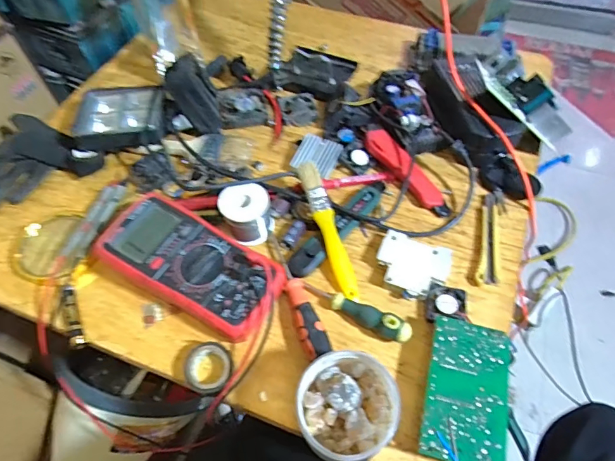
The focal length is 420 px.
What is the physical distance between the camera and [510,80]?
1.695 ft

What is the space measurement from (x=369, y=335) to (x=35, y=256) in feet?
1.246

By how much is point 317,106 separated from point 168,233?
0.948 ft

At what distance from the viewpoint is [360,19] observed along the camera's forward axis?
2.380 feet

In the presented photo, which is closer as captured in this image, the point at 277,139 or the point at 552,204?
the point at 277,139

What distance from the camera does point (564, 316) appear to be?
86.8cm

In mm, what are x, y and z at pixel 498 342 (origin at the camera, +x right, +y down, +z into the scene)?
(179, 105, 388)

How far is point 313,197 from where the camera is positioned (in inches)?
18.58

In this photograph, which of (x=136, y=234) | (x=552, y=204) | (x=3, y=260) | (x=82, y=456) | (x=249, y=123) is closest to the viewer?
(x=136, y=234)

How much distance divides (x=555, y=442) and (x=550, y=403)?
39.1 centimetres

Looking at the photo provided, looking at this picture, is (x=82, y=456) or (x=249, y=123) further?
(x=82, y=456)

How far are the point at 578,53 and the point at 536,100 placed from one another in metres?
1.248

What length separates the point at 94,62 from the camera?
68.2cm

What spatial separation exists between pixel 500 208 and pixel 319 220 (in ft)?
0.724

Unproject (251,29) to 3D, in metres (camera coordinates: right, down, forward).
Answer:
(-0.093, -0.339, 0.721)

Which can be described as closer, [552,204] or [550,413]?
[550,413]

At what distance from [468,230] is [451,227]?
21 mm

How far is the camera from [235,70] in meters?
0.627

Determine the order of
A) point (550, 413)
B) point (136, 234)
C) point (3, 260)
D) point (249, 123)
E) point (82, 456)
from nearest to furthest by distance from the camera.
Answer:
point (136, 234) → point (3, 260) → point (249, 123) → point (82, 456) → point (550, 413)

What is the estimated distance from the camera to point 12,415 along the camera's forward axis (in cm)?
66.5

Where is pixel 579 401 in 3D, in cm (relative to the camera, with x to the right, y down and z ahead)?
(57.2, 36.0, 86.2)

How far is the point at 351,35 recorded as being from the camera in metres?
0.710

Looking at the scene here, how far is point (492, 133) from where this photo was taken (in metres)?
0.491
